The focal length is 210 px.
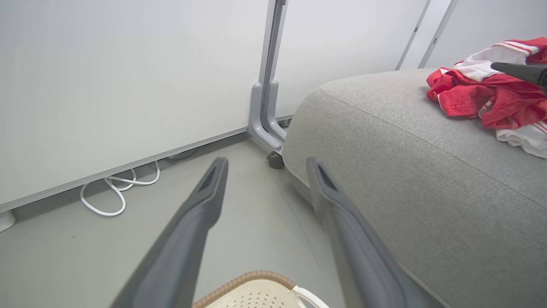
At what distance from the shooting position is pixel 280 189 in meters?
0.651

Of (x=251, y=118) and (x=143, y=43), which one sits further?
(x=251, y=118)

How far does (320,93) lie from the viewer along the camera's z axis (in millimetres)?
467

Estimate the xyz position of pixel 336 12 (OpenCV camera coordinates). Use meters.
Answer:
(0.228, -0.495, 0.746)

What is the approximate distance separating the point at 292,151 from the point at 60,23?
1.653 feet

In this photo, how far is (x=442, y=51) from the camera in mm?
1163

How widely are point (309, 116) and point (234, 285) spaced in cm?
34.7

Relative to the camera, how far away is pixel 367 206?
394mm

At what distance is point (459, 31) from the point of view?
1.072 m

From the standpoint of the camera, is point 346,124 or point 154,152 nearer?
point 346,124

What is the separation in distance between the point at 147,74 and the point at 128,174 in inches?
12.29

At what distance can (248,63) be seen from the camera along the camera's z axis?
2.056 ft

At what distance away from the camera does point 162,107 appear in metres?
0.519

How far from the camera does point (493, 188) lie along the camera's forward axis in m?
0.265

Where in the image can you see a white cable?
[124,203]

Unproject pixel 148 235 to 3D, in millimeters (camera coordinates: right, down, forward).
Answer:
(-291, 202, 472)

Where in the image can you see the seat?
[406,149]

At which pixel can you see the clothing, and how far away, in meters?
[478, 92], 0.332 meters

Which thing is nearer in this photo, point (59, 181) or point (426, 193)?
point (426, 193)

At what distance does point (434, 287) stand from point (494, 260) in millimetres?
112
